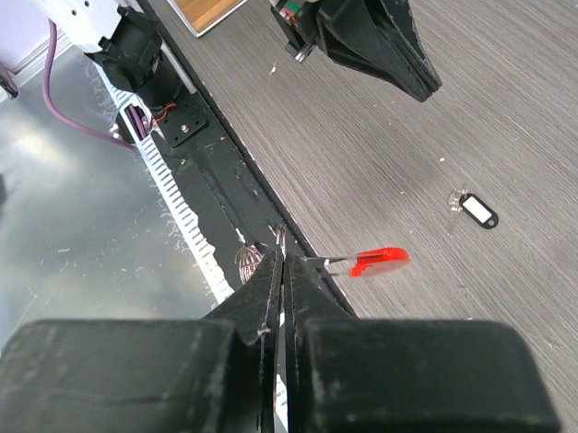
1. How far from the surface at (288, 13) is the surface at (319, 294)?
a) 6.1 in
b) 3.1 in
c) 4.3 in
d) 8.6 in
a
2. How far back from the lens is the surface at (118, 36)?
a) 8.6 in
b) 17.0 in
b
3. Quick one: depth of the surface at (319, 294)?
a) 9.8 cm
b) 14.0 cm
a
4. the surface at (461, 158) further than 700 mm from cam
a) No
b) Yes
a
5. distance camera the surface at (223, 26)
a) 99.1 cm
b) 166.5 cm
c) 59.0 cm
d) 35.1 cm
c
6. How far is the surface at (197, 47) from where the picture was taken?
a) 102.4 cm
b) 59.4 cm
b
